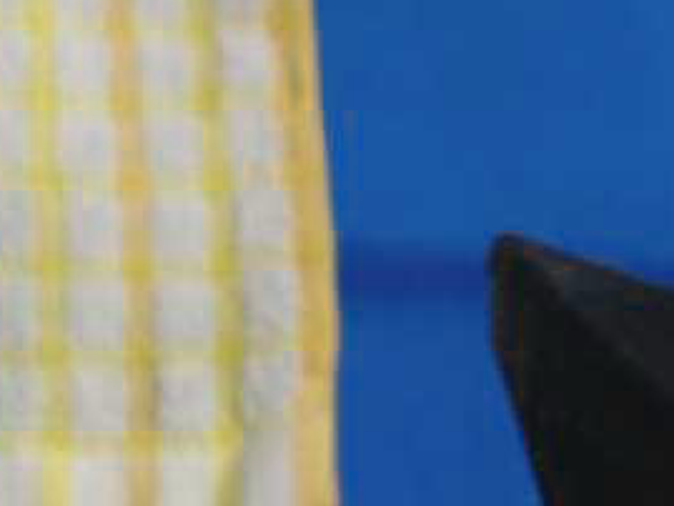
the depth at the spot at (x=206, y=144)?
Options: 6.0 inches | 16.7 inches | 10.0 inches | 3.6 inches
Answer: 10.0 inches
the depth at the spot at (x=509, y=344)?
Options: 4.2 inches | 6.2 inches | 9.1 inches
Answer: 6.2 inches
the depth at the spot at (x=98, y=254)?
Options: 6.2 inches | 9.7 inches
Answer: 9.7 inches
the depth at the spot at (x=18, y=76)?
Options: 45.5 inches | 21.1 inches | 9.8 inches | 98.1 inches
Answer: 9.8 inches
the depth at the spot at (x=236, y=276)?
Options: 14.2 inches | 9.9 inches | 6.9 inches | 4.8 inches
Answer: 9.9 inches
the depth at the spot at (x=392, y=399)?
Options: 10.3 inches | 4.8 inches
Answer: 10.3 inches
